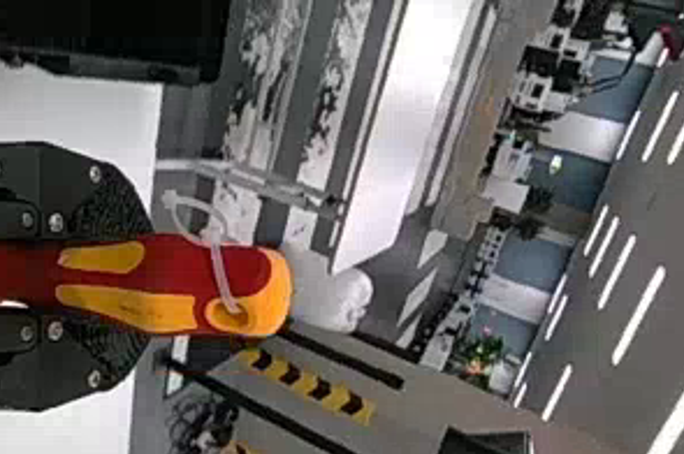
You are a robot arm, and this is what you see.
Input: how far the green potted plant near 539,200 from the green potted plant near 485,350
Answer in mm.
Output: 3980 millimeters
